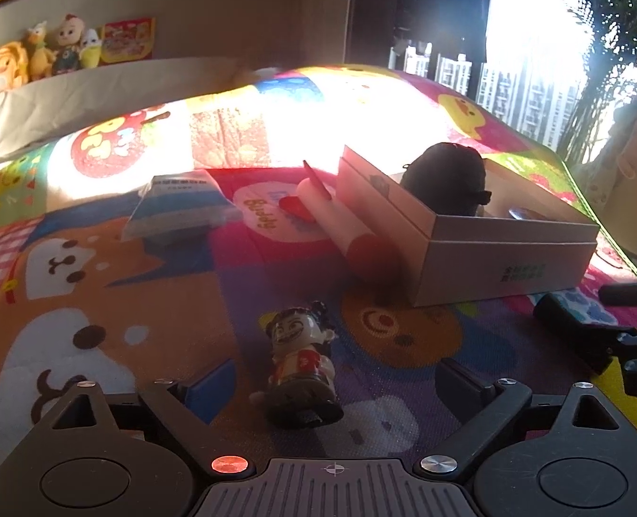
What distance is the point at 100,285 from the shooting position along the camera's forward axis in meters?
0.23

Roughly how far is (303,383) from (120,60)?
5.447ft

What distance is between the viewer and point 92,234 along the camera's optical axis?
294 millimetres

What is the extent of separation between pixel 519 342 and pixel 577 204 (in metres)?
0.42

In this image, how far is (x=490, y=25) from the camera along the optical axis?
7.159 ft

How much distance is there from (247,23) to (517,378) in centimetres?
166.8

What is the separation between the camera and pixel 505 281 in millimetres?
242

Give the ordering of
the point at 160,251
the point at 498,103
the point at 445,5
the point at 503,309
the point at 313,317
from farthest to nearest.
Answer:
the point at 498,103, the point at 445,5, the point at 160,251, the point at 503,309, the point at 313,317

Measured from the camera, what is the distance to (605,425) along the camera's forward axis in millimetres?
62

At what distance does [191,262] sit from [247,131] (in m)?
0.23

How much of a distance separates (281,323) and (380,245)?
11.0 centimetres

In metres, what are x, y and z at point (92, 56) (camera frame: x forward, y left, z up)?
(1.132, 1.001, 0.901)

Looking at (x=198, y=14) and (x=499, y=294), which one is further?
(x=198, y=14)

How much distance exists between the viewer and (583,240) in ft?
0.82

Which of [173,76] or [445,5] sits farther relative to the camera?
[445,5]

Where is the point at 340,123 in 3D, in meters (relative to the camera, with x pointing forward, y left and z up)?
(0.472, -0.029, 0.190)

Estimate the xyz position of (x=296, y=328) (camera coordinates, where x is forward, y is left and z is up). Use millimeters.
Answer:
(165, 10, -33)

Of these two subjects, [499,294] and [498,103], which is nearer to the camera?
[499,294]

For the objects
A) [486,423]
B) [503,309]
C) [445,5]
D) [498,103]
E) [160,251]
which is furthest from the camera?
[498,103]

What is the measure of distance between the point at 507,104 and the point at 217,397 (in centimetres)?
301.7

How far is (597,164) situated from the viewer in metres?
0.87

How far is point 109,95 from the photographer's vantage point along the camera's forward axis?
1.12m

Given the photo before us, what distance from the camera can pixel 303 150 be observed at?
1.473ft
